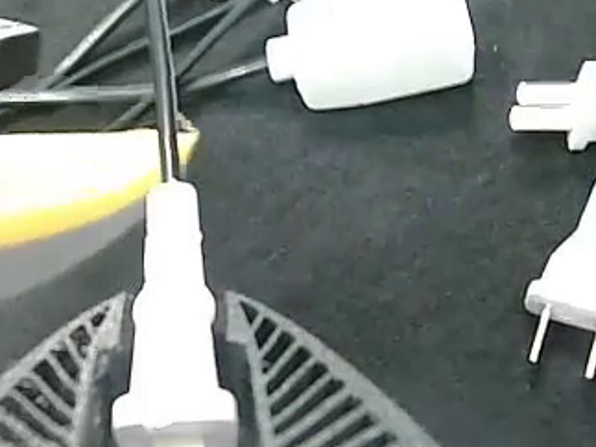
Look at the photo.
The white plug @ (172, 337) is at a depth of 12.1 centimetres.
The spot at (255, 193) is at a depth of 23.9 centimetres.
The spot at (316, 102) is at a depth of 24.3 centimetres.
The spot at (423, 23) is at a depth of 22.8 centimetres.
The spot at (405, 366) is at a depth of 21.4 centimetres.
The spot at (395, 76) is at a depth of 23.4 centimetres.
